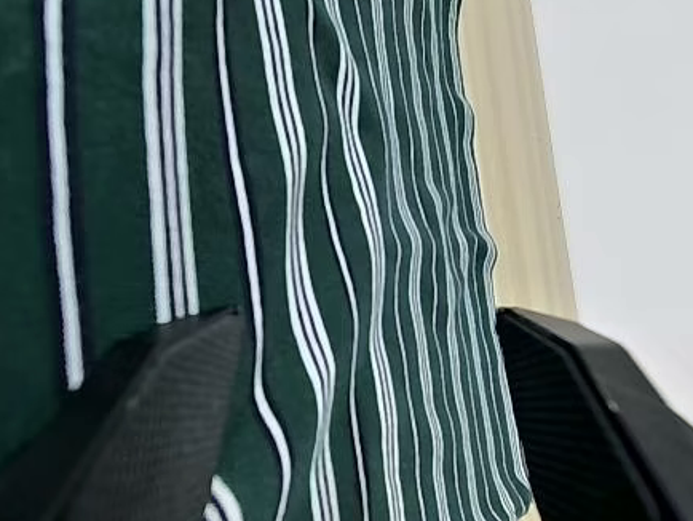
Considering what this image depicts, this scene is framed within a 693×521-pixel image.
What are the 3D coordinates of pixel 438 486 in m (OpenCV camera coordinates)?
(0.040, 0.099, 0.209)

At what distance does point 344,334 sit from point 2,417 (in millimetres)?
103

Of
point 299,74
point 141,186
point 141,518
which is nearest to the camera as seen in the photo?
point 141,518

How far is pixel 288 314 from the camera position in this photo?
5.14 inches

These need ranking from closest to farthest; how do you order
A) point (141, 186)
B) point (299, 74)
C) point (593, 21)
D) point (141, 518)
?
1. point (141, 518)
2. point (141, 186)
3. point (299, 74)
4. point (593, 21)

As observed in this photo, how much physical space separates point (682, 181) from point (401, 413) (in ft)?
1.549

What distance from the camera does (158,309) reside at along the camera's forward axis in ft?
0.313

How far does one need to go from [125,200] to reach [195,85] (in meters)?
0.035

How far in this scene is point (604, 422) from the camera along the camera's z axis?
61 millimetres

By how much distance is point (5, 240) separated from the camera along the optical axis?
7.3 cm

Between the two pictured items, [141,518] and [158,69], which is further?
[158,69]

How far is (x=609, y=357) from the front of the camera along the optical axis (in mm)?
70

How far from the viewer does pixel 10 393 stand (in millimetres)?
70

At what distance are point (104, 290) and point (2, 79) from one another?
37 mm

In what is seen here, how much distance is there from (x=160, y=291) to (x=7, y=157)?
35 mm

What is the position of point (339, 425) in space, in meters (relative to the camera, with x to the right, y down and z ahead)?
(-0.002, 0.052, 0.148)

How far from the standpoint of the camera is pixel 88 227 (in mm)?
84

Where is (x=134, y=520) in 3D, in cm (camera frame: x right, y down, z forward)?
(-2.8, 3.4, 6.0)

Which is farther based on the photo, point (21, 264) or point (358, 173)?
point (358, 173)

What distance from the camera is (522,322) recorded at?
0.088m

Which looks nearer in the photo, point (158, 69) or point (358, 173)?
point (158, 69)

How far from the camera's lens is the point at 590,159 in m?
0.559

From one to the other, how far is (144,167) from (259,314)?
44 millimetres
